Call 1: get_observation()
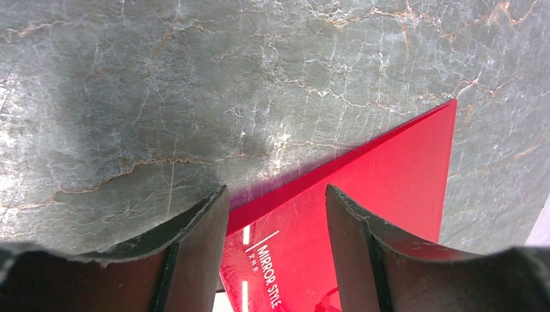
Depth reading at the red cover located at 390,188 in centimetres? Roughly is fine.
About 23 cm
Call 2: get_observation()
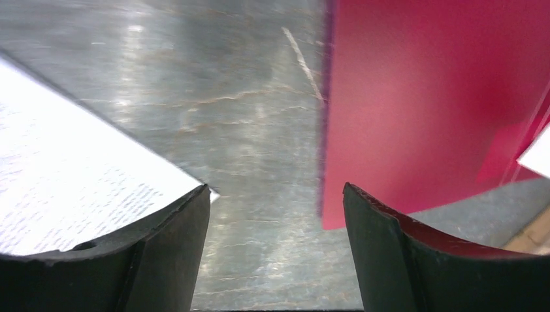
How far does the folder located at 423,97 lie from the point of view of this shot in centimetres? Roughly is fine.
About 25 cm
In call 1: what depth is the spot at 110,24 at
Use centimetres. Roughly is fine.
About 10 cm
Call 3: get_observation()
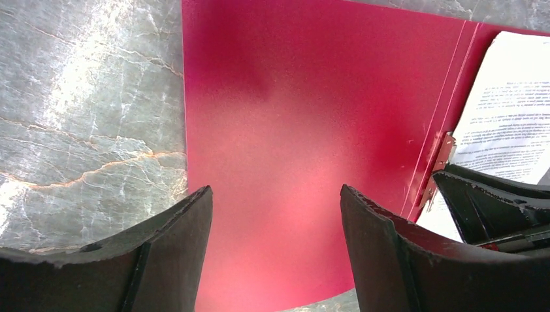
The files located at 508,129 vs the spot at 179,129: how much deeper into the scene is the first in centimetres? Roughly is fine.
About 12 cm
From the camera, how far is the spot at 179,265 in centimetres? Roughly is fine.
About 10 cm
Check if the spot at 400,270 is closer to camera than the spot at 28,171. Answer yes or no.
Yes
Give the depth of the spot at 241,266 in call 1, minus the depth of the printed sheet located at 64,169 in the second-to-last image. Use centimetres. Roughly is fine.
-4 cm
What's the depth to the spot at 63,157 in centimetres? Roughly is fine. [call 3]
About 20 cm
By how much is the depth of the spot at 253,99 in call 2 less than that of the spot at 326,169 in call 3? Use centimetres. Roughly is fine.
5 cm
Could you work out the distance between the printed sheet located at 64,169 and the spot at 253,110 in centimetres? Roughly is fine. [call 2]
About 15 cm
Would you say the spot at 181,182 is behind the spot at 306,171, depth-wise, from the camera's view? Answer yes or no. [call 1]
No
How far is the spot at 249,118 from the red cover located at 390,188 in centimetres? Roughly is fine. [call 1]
About 14 cm
